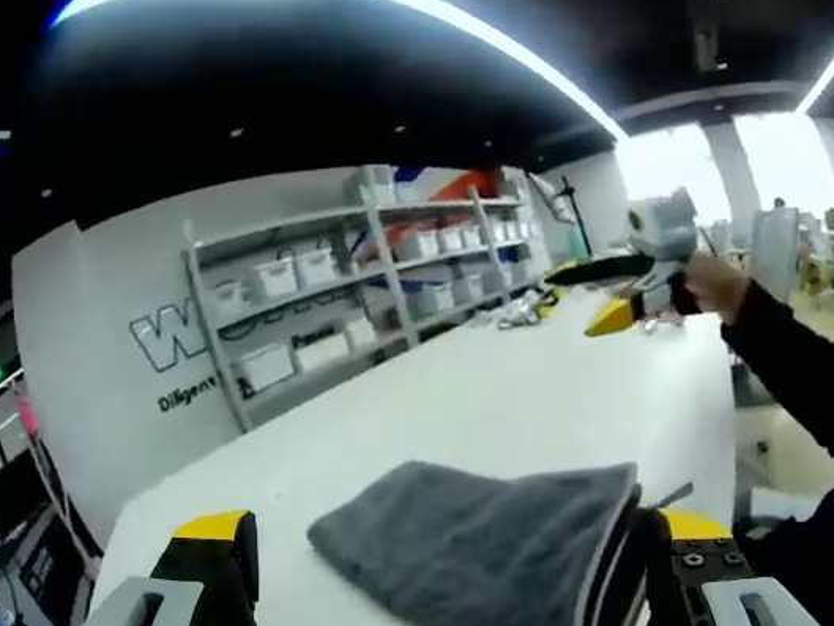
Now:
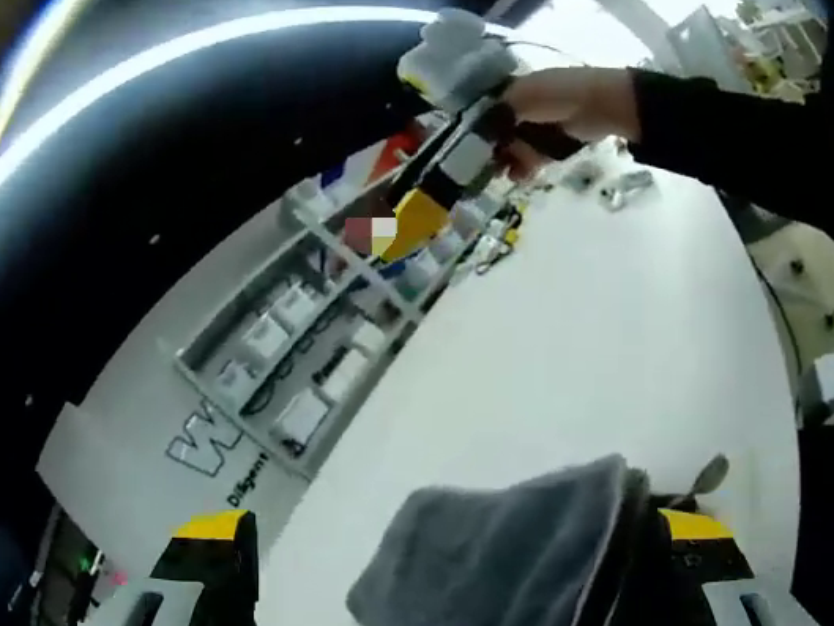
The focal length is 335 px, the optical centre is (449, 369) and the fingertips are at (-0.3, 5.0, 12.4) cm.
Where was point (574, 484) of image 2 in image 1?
[590, 478]
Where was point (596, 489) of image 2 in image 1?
[613, 482]
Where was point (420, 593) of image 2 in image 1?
[411, 535]
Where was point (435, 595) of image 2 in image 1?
[431, 537]
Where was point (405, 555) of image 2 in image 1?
[398, 504]
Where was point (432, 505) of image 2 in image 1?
[435, 474]
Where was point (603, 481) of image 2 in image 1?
[618, 476]
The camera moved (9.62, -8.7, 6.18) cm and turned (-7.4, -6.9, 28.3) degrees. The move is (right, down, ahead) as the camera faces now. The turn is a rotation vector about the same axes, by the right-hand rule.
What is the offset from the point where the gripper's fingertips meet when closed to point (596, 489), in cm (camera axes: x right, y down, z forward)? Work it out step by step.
Match in image 1: (613, 482)
Lens distortion: too large to triangulate
Estimated depth ≈ 16.3 cm
Right of the camera ≈ 8.1 cm
Down from the camera ≈ 6.6 cm
Offset = (right, down, depth) − fingertips = (8.1, 6.6, 16.3) − (-0.3, 5.0, 12.4) = (8.4, 1.6, 3.9) cm
Between the fingers? no
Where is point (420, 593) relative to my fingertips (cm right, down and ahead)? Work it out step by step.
Match in image 1: (411, 535)
Lens distortion: too large to triangulate
Estimated depth ≈ 24.6 cm
Right of the camera ≈ -2.5 cm
Down from the camera ≈ 19.7 cm
Offset = (right, down, depth) − fingertips = (-2.5, 19.7, 24.6) − (-0.3, 5.0, 12.4) = (-2.2, 14.7, 12.2) cm
Between the fingers? no
